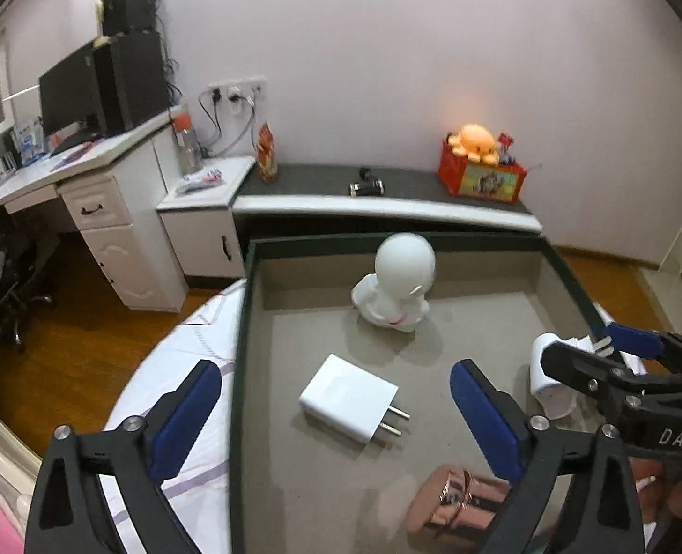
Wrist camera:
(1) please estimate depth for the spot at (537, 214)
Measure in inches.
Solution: approximately 51.7 inches
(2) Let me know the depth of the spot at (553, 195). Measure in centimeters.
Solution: approximately 122.2 centimeters
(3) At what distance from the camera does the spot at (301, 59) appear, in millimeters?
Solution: approximately 855 millimeters
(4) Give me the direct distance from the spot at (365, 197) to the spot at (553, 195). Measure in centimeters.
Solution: approximately 112.6 centimeters
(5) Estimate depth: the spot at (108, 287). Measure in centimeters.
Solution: approximately 116.0 centimeters
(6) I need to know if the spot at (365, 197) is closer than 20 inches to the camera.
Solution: no
